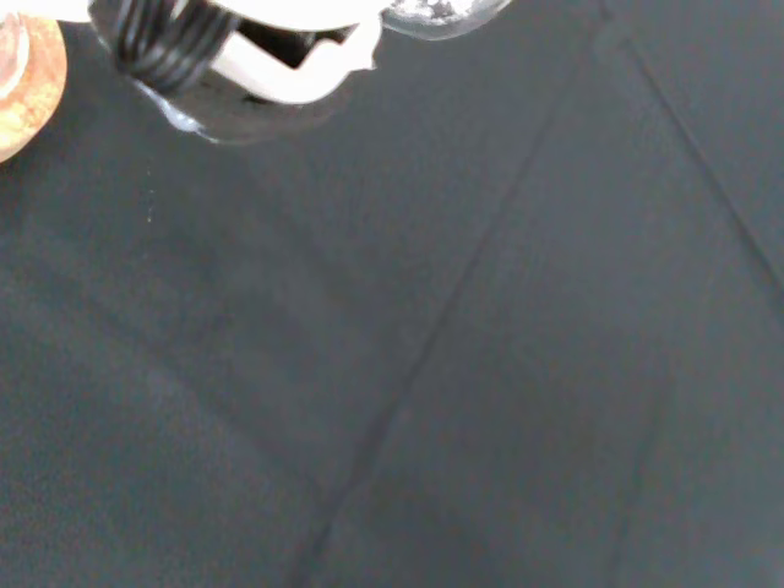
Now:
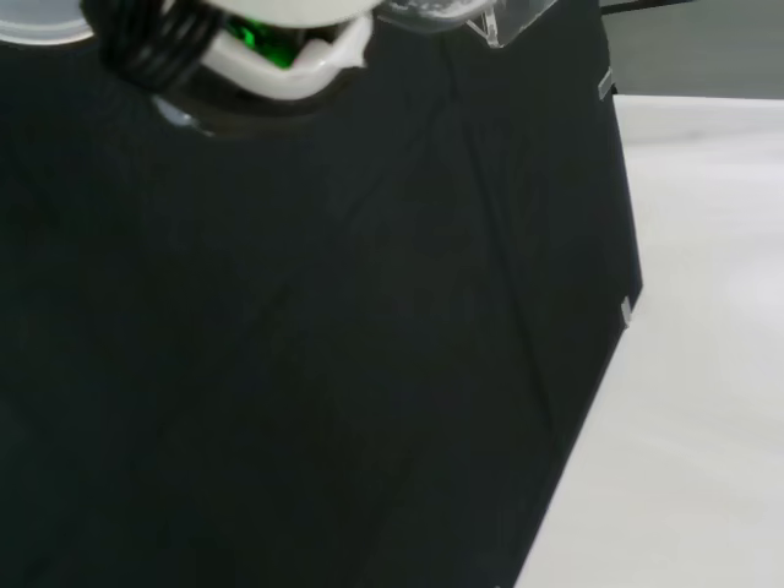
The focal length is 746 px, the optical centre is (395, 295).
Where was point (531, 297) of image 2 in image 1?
[756, 216]
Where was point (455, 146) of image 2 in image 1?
[620, 73]
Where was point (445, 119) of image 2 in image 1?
[601, 47]
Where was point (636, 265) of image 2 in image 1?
out of view
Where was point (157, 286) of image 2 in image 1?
[344, 288]
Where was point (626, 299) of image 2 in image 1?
out of view
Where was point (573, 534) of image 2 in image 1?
out of view
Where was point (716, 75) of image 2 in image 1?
out of view
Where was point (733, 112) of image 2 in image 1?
out of view
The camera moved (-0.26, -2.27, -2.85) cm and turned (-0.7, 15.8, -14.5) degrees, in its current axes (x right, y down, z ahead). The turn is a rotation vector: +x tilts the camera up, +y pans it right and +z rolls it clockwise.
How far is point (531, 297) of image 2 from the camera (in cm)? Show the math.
In image 1: (756, 216)
Lens distortion: small
Corrected for the turn = (756, 216) rotated by (0.7, -15.8, 14.5) degrees = (537, 274)
Disparity in y = 274 - 297 = -23 px
Pixels from centre = 274 - 295 = -21 px
Depth = (focal length * move down - pixels from centre * move ahead) / disparity = (746 * (-2.27) - (-21) * (-2.85)) / (-23) = (-1693.42 - 59.85) / (-23) = -1753.27 / (-23) = 76.2 cm
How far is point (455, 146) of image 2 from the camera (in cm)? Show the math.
In image 1: (620, 73)
Lens distortion: small
Corrected for the turn = (620, 73) rotated by (0.7, -15.8, 14.5) degrees = (457, 110)
Disparity in y = 110 - 146 = -36 px
Pixels from centre = 110 - 295 = -185 px
Depth = (focal length * move down - pixels from centre * move ahead) / disparity = (746 * (-2.27) - (-185) * (-2.85)) / (-36) = (-1693.42 - 527.25) / (-36) = -2220.67 / (-36) = 61.7 cm
